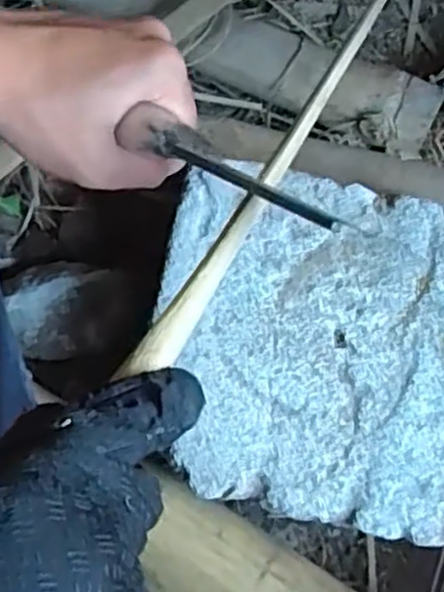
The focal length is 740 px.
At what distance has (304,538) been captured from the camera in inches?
19.98

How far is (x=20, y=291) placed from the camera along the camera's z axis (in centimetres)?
51.9

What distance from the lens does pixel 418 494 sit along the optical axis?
413 millimetres

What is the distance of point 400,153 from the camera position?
19.84 inches

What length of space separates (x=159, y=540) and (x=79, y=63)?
0.891ft

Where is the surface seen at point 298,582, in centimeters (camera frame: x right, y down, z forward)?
(4.5, 16.7, 44.3)

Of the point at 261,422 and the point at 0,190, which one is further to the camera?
the point at 0,190

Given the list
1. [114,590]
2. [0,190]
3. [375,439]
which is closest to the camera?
[114,590]

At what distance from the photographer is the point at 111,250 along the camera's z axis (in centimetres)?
53.0

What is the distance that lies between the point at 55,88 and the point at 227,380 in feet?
0.60

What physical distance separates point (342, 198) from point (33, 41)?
19.2cm

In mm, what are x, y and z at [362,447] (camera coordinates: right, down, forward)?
(79, 85, 418)

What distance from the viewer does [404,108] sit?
48.5cm

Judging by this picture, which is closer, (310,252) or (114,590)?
(114,590)

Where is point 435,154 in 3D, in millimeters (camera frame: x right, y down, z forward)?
(151, -100, 511)

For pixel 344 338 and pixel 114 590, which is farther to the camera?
pixel 344 338

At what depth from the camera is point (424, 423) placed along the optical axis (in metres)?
0.42

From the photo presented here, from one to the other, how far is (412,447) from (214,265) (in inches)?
7.13

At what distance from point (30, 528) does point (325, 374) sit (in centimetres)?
24.0

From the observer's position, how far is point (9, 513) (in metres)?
0.21

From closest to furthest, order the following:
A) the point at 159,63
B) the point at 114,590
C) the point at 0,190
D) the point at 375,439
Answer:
the point at 114,590 → the point at 159,63 → the point at 375,439 → the point at 0,190

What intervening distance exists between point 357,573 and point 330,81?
32.2 cm

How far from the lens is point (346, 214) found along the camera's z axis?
1.405 ft
